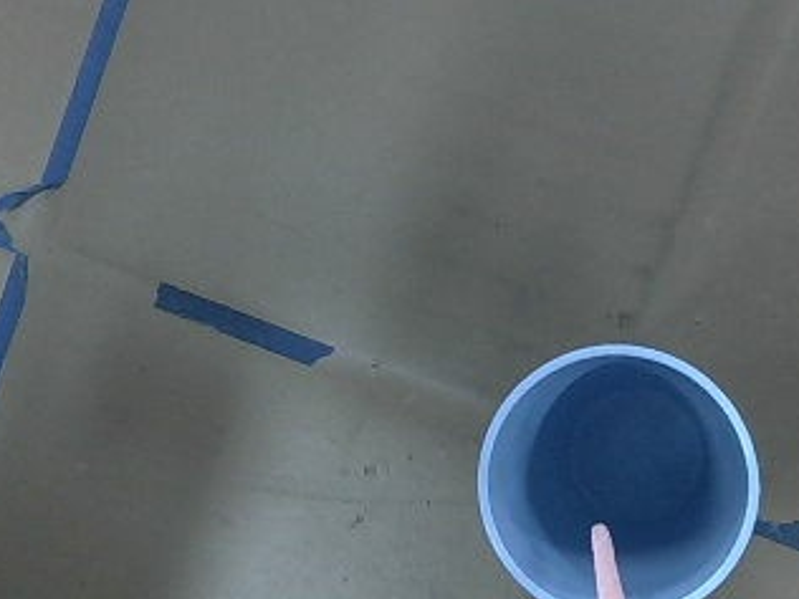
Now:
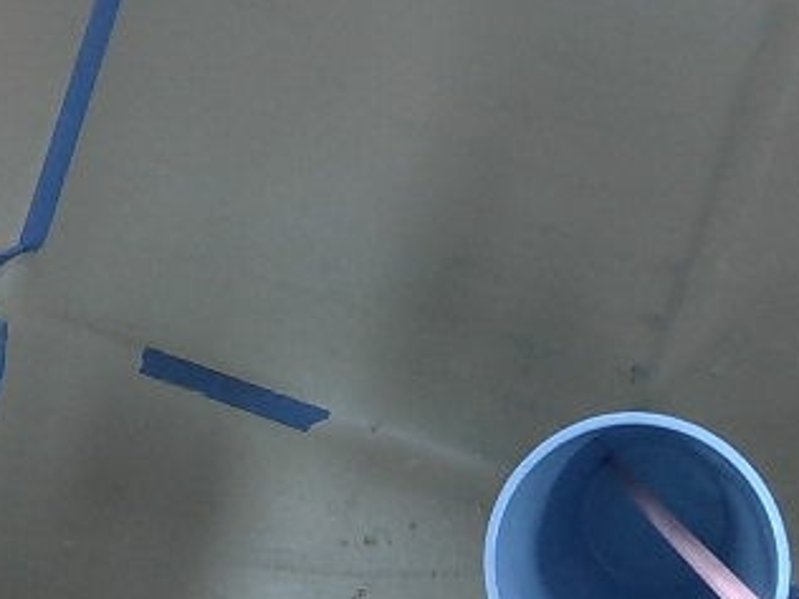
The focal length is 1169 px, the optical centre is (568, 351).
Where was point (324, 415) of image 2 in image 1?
[328, 351]
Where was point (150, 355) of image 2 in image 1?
[165, 290]
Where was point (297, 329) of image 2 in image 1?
[305, 270]
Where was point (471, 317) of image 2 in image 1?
[470, 262]
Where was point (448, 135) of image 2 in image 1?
[454, 89]
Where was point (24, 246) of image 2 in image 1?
[46, 184]
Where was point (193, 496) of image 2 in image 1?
[202, 425]
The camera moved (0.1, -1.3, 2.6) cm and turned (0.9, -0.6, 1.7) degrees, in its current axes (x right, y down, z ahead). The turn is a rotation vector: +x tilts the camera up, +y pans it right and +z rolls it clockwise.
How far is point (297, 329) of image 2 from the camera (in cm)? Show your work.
Match in image 1: (305, 270)
Lens distortion: small
Without the rotation = (305, 270) rotated by (-0.9, 0.6, -1.7) degrees = (316, 296)
Disparity in y = 296 − 329 = -33 px
Pixels from centre = 296 − 351 = -55 px
Depth = (focal length × move down − pixels from centre × move ahead) ÷ disparity = (1169 × (-1.3) − (-55) × 2.6) ÷ (-33) = (-1519.7 − (-143)) ÷ (-33) = -1376.7 ÷ (-33) = 41.7 cm
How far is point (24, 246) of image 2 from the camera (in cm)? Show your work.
Match in image 1: (46, 184)
Lens distortion: small
Without the rotation = (46, 184) rotated by (-0.9, 0.6, -1.7) degrees = (57, 219)
Disparity in x = 57 − 24 = 33 px
Pixels from centre = 57 − 568 = -511 px
Depth = (focal length × move right − pixels from centre × move ahead) ÷ disparity = (1169 × 0.1 − (-511) × 2.6) ÷ 33 = (116.9 − (-1328.6)) ÷ 33 = 1445.5 ÷ 33 = 43.8 cm
